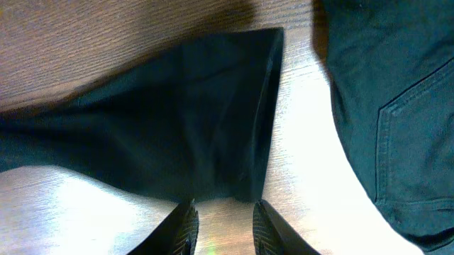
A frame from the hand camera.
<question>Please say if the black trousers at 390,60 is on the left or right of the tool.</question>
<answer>Right.</answer>
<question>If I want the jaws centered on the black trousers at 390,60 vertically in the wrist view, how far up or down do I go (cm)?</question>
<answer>Up by 4.5 cm.</answer>
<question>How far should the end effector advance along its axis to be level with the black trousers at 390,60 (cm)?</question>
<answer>11.1 cm.</answer>
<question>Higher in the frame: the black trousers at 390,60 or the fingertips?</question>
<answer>The black trousers at 390,60.</answer>
